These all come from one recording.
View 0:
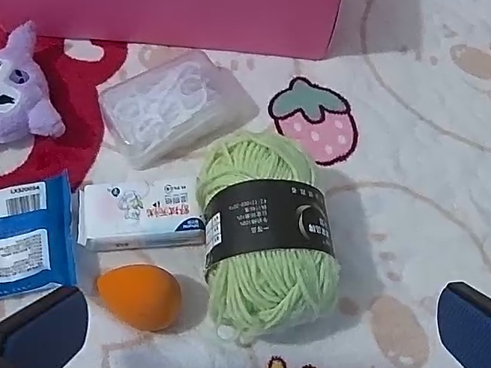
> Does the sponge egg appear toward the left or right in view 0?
left
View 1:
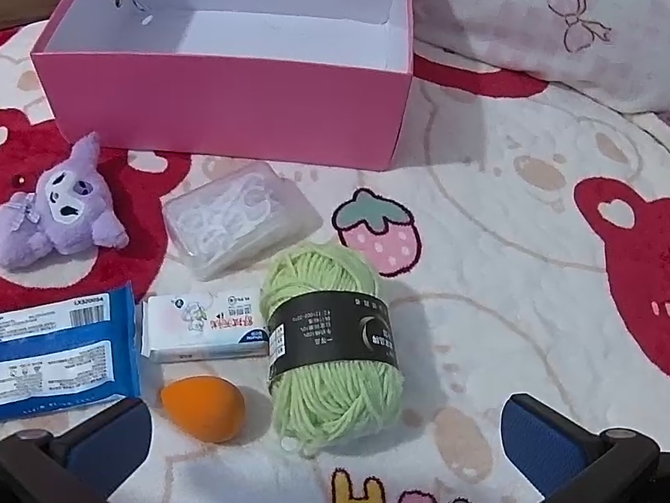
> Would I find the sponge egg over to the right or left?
left
